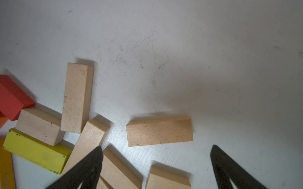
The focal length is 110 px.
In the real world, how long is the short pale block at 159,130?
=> Estimated 3.7 inches.
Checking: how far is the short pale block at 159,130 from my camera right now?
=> Estimated at 6.0 inches.
